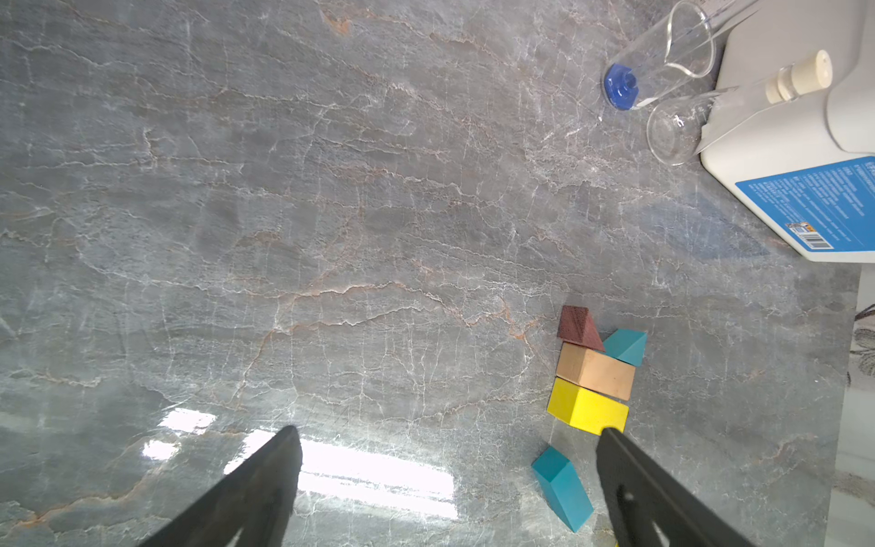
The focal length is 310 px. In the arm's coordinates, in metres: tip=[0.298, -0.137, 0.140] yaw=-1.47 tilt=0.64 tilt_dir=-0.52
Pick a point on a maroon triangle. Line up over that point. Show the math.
Maroon triangle: pixel (579, 331)
Where the gripper would land: (371, 354)
Offset right in the image ≈ 0.163 m
Offset up in the image ≈ 0.009 m
Image right, in the arm's axes = (cos(yaw), sin(yaw)) = (cos(-1.47), sin(-1.47)) = (0.101, -0.995)
Image up, in the arm's axes = (-sin(yaw), cos(yaw)) = (0.995, 0.101)
Move = offset right × image right + offset up × image up = 0.163 × (0.101, -0.995) + 0.009 × (0.995, 0.101) = (0.025, -0.161) m
New position = tip + move = (0.298, -0.137) + (0.025, -0.161) = (0.323, -0.298) m
Distance to move = √(0.025² + (-0.161)²) = 0.163 m
Lined up already (within 0.02 m)? 0.163 ≥ 0.02, so no
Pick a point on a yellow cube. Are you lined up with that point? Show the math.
Yellow cube: pixel (584, 409)
Where the gripper would land: (371, 354)
Offset right in the image ≈ 0.163 m
Offset up in the image ≈ -0.049 m
Image right, in the arm's axes = (cos(yaw), sin(yaw)) = (cos(-1.47), sin(-1.47)) = (0.101, -0.995)
Image up, in the arm's axes = (-sin(yaw), cos(yaw)) = (0.995, 0.101)
Move = offset right × image right + offset up × image up = 0.163 × (0.101, -0.995) + (-0.049) × (0.995, 0.101) = (-0.032, -0.167) m
New position = tip + move = (0.298, -0.137) + (-0.032, -0.167) = (0.266, -0.304) m
Distance to move = √((-0.032)² + (-0.167)²) = 0.170 m
Lined up (within 0.02 m)? 0.170 ≥ 0.02, so no
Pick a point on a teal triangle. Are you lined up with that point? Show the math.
Teal triangle: pixel (624, 344)
Where the gripper would land: (371, 354)
Offset right in the image ≈ 0.219 m
Offset up in the image ≈ -0.006 m (measured parallel to the ground, though from here the point appears above the landing spot)
Image right, in the arm's axes = (cos(yaw), sin(yaw)) = (cos(-1.47), sin(-1.47)) = (0.101, -0.995)
Image up, in the arm's axes = (-sin(yaw), cos(yaw)) = (0.995, 0.101)
Move = offset right × image right + offset up × image up = 0.219 × (0.101, -0.995) + (-0.006) × (0.995, 0.101) = (0.016, -0.219) m
New position = tip + move = (0.298, -0.137) + (0.016, -0.219) = (0.314, -0.356) m
Distance to move = √(0.016² + (-0.219)²) = 0.220 m
Lined up (within 0.02 m)? 0.220 ≥ 0.02, so no
